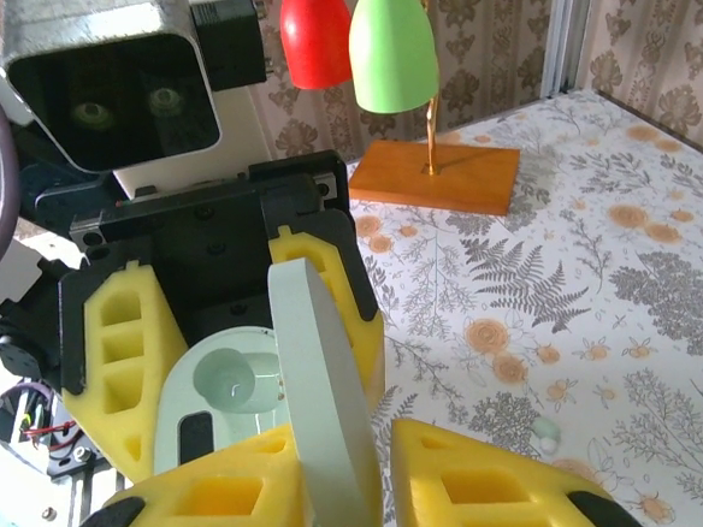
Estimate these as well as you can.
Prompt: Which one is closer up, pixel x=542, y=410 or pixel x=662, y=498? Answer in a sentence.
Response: Of pixel x=542, y=410 and pixel x=662, y=498, the shallower in depth is pixel x=662, y=498.

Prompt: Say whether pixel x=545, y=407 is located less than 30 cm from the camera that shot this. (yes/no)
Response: no

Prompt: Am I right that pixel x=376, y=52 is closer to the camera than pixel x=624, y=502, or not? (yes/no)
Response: no

